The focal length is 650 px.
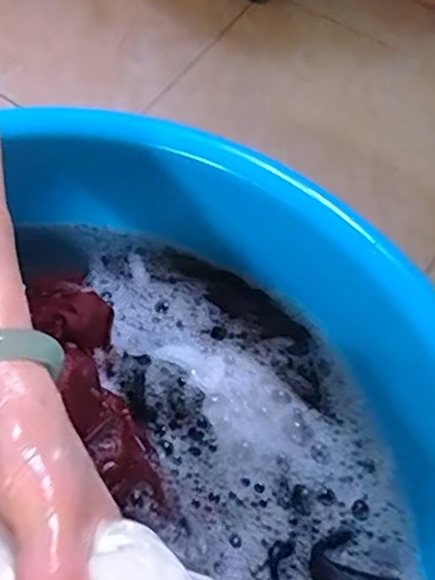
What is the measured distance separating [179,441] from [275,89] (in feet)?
1.30

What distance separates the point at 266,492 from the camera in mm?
404

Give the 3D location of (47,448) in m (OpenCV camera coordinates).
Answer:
(-0.059, 0.054, 0.228)

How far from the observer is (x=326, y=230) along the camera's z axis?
38.9 cm

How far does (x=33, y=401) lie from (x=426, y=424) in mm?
232

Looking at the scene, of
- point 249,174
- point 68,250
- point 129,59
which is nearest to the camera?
point 249,174

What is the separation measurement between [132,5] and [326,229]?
450 millimetres

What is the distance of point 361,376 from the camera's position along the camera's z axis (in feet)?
1.38

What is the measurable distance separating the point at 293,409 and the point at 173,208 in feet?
0.49

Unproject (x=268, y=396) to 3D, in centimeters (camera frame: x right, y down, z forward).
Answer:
(2.9, 6.3, 42.3)

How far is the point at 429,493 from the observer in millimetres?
399

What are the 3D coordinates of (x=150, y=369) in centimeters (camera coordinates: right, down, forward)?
(-4.4, 4.8, 41.7)

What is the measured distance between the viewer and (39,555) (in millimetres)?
209

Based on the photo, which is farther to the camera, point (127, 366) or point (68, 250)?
point (68, 250)

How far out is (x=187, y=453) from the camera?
40.8cm

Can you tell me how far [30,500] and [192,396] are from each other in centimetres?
20.0

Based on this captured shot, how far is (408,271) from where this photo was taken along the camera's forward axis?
0.38 m

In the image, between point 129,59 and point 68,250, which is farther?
point 129,59

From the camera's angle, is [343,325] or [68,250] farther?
[68,250]

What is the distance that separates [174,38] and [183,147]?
32.9cm

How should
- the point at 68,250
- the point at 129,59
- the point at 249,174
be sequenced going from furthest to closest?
the point at 129,59 > the point at 68,250 > the point at 249,174

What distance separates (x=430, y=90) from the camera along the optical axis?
2.242ft

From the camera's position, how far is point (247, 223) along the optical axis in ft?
1.38
